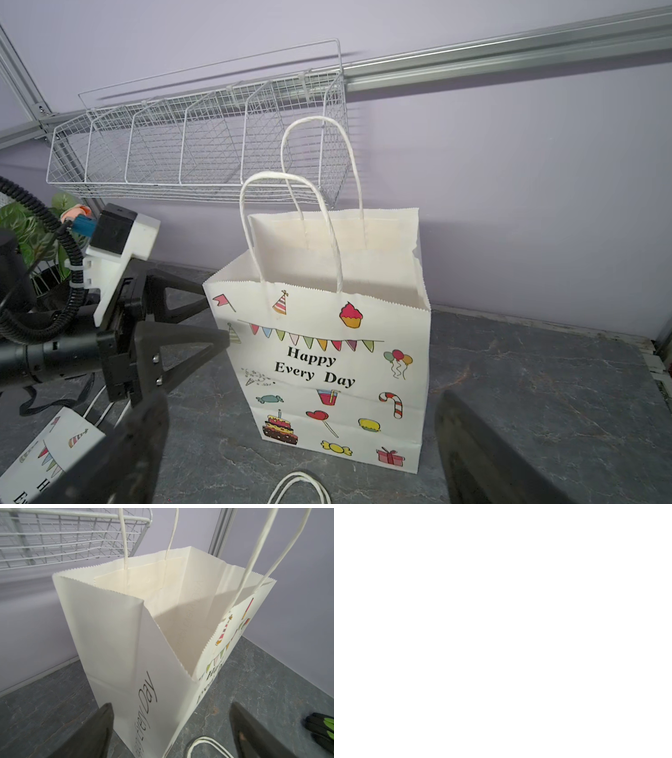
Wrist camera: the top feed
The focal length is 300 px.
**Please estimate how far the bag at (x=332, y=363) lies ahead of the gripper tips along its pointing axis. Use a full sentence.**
The forward distance from the fingertips along the gripper's axis to the bag at (x=332, y=363) is 6 in.

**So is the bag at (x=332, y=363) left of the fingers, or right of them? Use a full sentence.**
To reach the bag at (x=332, y=363), the hand has to go right.

